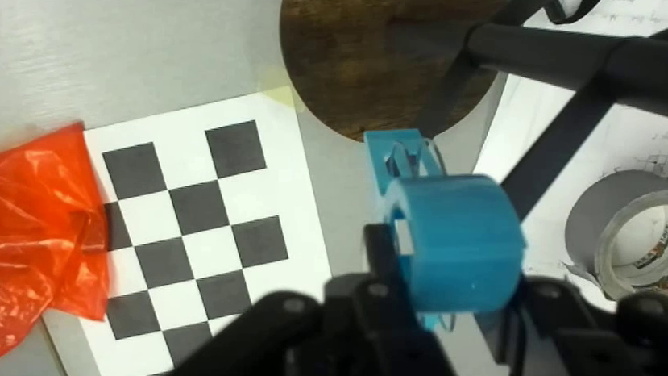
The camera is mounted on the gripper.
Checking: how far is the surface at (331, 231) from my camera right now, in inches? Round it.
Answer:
19 inches
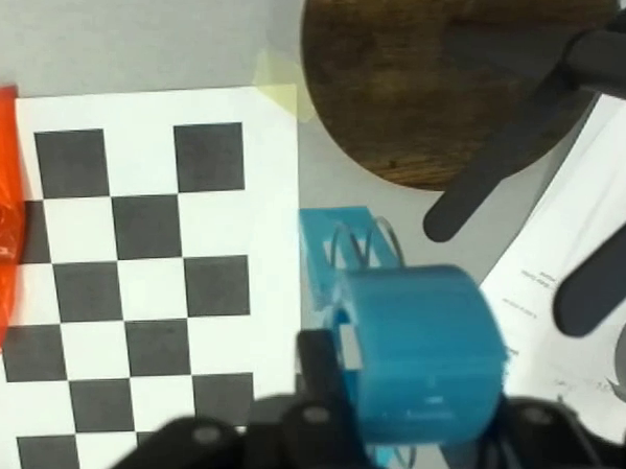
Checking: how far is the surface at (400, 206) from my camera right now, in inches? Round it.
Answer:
18 inches
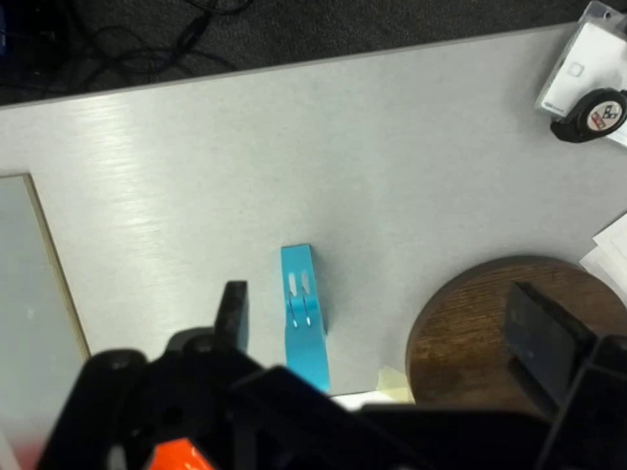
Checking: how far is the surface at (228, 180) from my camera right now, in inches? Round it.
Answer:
13 inches
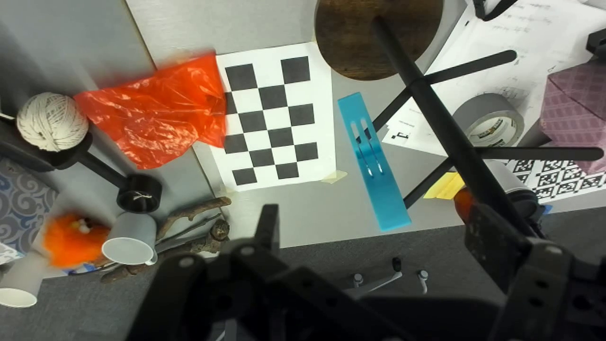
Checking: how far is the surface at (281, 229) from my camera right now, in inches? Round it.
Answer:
31 inches
